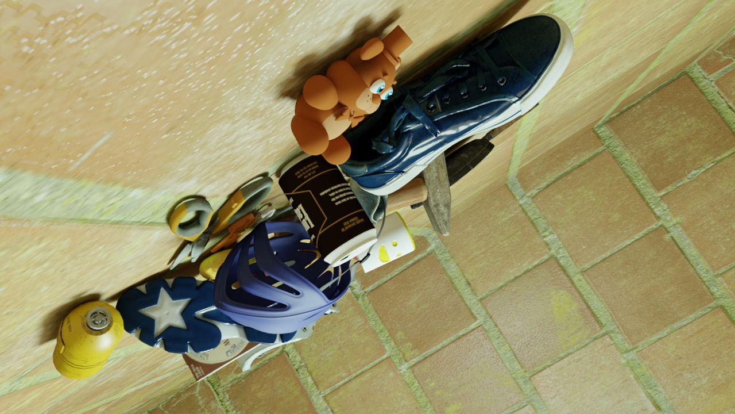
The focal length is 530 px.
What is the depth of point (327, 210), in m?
0.593
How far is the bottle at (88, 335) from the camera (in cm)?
68.1
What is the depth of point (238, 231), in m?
0.741
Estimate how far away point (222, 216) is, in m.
0.643
